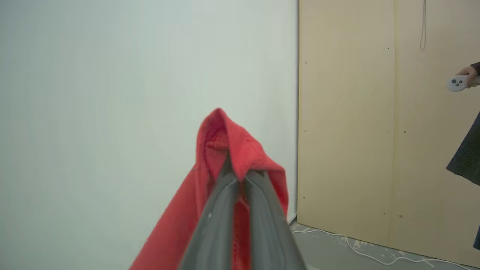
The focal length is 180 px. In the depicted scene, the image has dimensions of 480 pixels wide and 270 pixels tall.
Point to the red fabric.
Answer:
(233, 150)

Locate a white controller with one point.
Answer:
(460, 80)

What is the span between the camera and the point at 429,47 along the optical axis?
0.794 m
